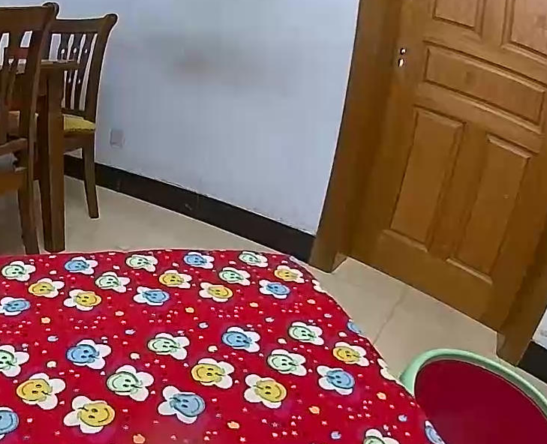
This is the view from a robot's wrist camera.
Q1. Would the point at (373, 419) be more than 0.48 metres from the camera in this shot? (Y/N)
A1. N

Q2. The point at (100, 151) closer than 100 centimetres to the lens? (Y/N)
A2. N

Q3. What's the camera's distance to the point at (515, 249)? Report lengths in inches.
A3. 68.8

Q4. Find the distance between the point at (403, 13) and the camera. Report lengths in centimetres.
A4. 174.1

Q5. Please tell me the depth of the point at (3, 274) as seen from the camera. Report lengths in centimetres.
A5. 44.8

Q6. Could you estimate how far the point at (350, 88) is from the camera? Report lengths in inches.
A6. 66.9

